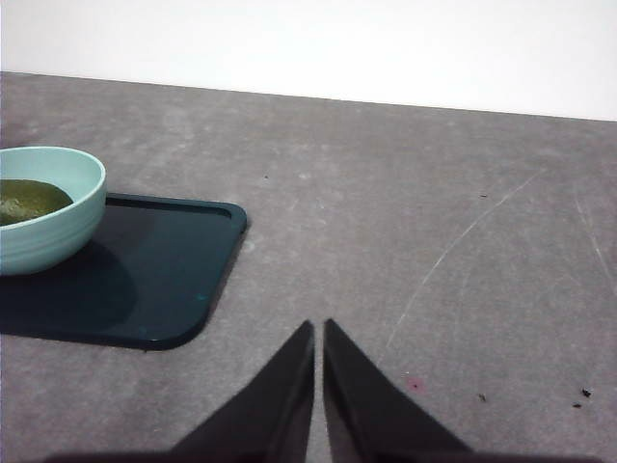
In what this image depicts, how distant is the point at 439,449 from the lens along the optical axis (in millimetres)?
65

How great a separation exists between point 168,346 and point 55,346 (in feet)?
0.211

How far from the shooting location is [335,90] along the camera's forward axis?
0.665 meters

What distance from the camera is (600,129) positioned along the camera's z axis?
625 mm

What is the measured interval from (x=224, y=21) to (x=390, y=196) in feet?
1.296

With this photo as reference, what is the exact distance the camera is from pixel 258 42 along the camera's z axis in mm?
641

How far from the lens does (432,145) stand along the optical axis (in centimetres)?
54.0

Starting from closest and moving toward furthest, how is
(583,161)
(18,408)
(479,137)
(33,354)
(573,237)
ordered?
(18,408) → (33,354) → (573,237) → (583,161) → (479,137)

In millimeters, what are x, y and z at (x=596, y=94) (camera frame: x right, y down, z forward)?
(405, -197, 630)

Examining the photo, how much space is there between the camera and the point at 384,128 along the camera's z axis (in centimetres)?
58.0

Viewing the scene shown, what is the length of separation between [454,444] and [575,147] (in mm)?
599

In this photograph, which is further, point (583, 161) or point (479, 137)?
point (479, 137)

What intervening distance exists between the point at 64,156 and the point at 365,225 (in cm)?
24.7

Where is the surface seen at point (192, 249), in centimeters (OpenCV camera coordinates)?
(-9.4, 1.5, 33.0)

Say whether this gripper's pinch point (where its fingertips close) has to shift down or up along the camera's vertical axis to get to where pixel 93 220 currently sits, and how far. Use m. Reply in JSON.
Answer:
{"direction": "up", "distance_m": 0.036}

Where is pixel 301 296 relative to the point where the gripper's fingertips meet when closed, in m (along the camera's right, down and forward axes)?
(-0.011, 0.016, 0.177)

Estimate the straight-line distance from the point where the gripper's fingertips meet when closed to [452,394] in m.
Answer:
0.153

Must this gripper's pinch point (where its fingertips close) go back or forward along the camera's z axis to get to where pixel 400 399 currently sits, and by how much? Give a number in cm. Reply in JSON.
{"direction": "back", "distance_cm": 4.3}

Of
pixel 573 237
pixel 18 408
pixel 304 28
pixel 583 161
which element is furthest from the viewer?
pixel 304 28

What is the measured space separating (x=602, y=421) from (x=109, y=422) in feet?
0.842

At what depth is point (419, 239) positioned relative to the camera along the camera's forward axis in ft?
1.202

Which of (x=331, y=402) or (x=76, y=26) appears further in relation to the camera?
(x=76, y=26)

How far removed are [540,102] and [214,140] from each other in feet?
1.563

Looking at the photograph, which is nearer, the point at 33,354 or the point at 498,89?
the point at 33,354

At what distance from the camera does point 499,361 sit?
263 millimetres

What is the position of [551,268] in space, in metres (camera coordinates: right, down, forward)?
(0.185, 0.030, 0.343)

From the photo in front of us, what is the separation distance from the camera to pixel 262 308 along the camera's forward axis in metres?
0.289
